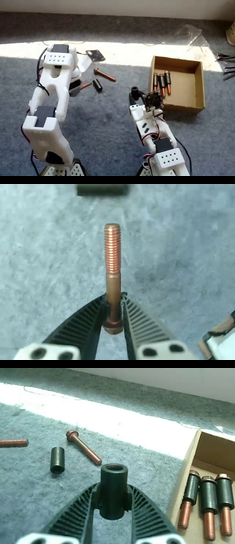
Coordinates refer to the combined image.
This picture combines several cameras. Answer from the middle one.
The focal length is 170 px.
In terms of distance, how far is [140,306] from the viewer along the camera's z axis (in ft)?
0.344

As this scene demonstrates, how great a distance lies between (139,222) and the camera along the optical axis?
147 millimetres

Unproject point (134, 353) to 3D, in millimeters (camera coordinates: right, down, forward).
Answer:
(8, 36, 73)

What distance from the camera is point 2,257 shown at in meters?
0.152

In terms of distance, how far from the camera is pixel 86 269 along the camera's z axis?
0.165 metres

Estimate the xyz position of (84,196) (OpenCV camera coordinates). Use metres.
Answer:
(-0.026, -0.060, 0.133)

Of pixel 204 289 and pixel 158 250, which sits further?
pixel 204 289

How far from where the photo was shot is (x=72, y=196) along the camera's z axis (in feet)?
0.434

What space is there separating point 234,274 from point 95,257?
155 mm

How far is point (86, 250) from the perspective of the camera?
0.155m

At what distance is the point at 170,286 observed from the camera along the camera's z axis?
0.607 ft

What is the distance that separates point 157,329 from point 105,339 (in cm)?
15.0

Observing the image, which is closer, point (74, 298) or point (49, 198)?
point (49, 198)

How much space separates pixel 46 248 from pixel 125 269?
0.077 m

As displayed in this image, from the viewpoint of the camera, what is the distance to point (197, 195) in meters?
0.140

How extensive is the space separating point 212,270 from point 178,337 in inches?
4.15
